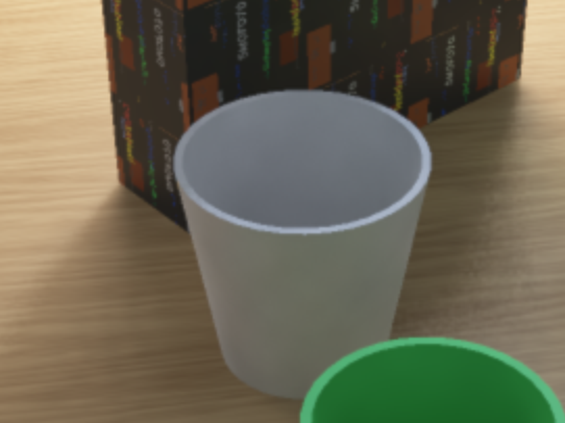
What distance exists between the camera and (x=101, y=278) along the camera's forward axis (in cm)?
65.1

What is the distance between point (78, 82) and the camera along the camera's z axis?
2.551ft

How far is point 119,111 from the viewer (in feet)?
2.228

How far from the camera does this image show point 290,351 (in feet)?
1.873

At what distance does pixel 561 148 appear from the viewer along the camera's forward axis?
0.725 metres
